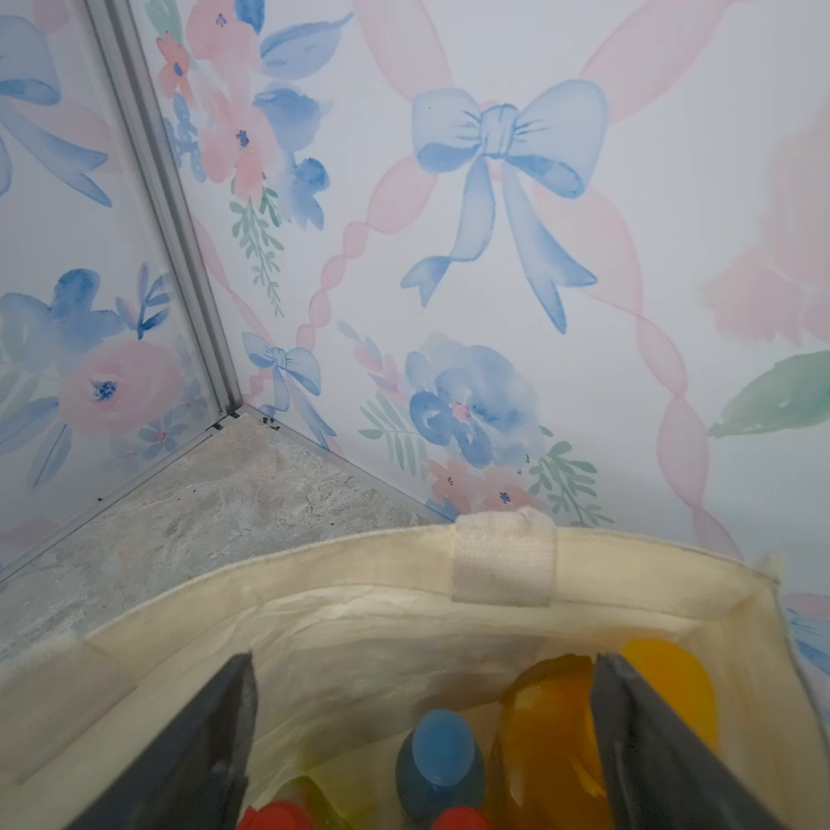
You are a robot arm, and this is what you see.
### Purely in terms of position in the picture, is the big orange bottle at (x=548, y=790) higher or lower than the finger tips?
In the picture, the big orange bottle at (x=548, y=790) appears lower than the finger tips.

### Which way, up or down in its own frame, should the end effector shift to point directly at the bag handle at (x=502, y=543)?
Move down.

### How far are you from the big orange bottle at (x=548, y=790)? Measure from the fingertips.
Estimated at 166 millimeters.

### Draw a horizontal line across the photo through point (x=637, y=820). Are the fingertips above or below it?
The fingertips appear above point (x=637, y=820) in the photo.

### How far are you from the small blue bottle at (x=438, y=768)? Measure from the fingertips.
Estimated at 178 millimeters.

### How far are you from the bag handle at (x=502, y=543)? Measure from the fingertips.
Estimated at 83 millimeters.

